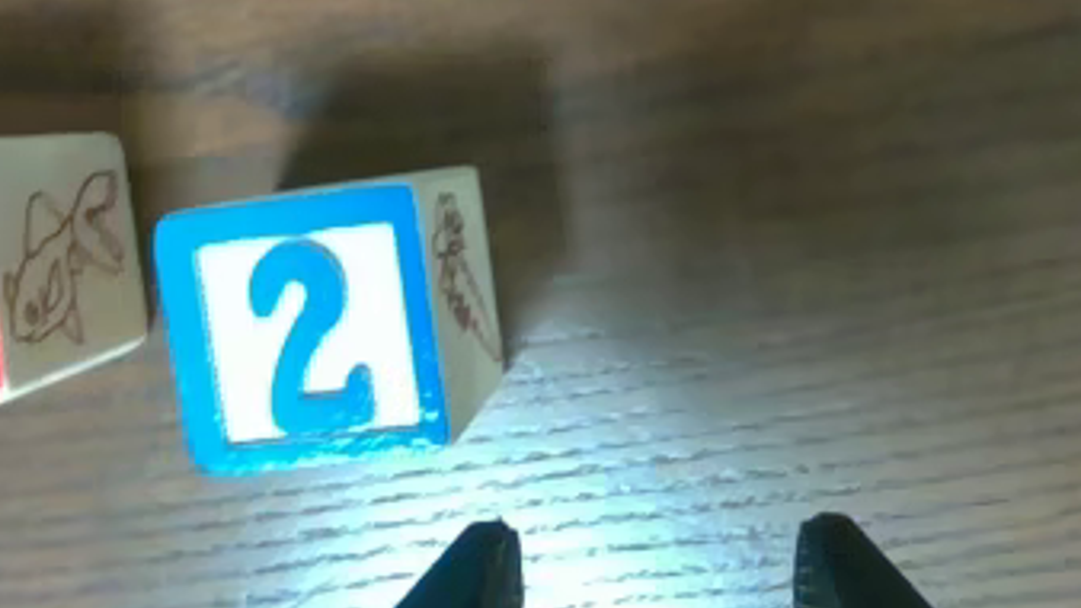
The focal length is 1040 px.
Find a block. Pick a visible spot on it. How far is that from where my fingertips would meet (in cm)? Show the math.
Where the fingertips would meet: at (643, 597), depth ~ 9.5 cm
Block: at (324, 283), depth ~ 10.9 cm
Forward = object depth - fingertip depth = 10.9 - 9.5 = 1.4 cm
Right of the fingertips ~ -3.3 cm
Down from the fingertips ~ -2.8 cm
Distance = sqrt(forward**2 + right**2 + down**2) = sqrt(1.4**2 + (-3.3)**2 + (-2.8)**2) = 4.5 cm
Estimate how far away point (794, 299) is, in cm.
13.7
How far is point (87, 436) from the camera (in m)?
0.145
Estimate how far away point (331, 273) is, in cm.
10.9
